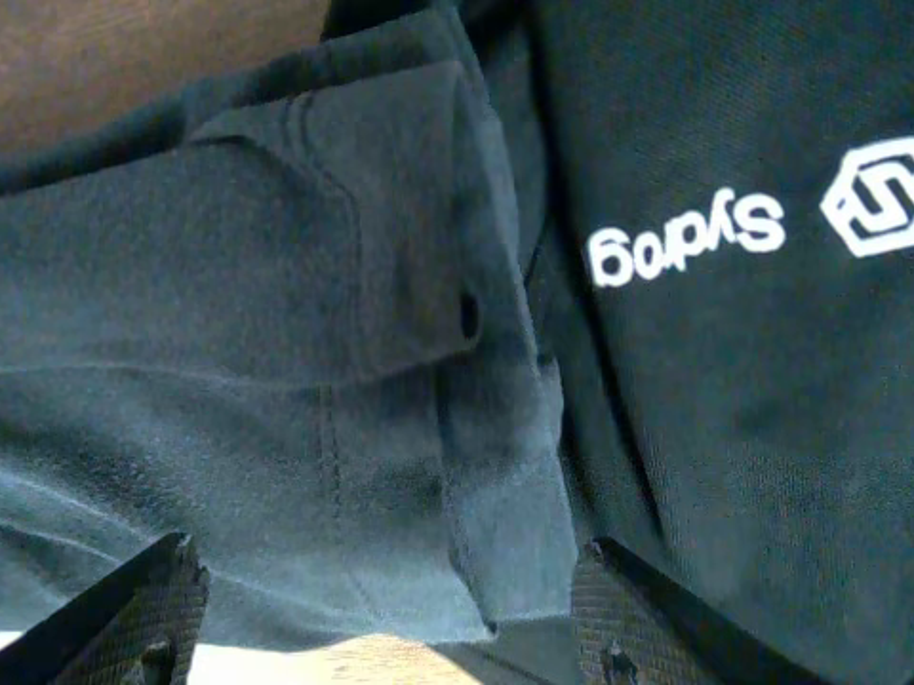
(1) If the camera pans steadily, which direction, left or right, keeps the small white logo @ [894, 164] in view the longest?
Options: left | right
Solution: right
(2) In a horizontally flipped print of this photo, which half, right or left, should you tell a friend to check for the part of the dark cloth @ [80, 419]?
Options: left | right
Solution: right
